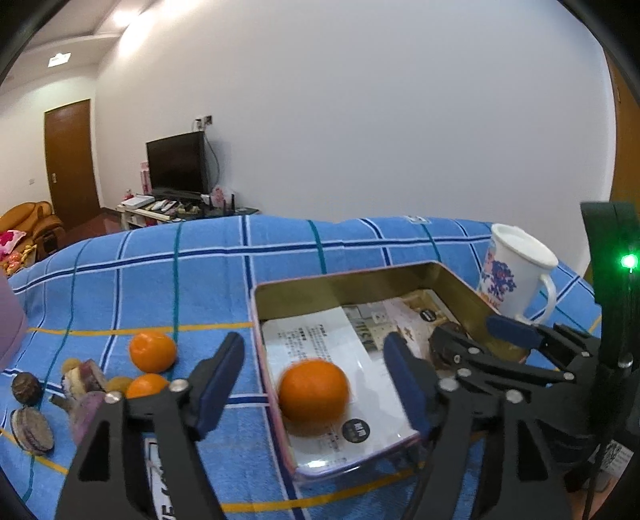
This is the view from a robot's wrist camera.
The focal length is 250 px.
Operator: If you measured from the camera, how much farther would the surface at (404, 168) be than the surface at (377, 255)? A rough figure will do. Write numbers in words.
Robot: thirty inches
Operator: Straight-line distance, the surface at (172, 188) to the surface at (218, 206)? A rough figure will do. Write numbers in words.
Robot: twenty-five inches
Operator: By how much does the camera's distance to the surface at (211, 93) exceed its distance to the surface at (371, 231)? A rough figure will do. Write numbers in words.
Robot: thirty-seven inches
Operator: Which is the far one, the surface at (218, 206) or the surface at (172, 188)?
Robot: the surface at (172, 188)
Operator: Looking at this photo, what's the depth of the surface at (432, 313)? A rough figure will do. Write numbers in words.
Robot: nine inches
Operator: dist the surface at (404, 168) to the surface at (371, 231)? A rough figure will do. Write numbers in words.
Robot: thirty-seven inches
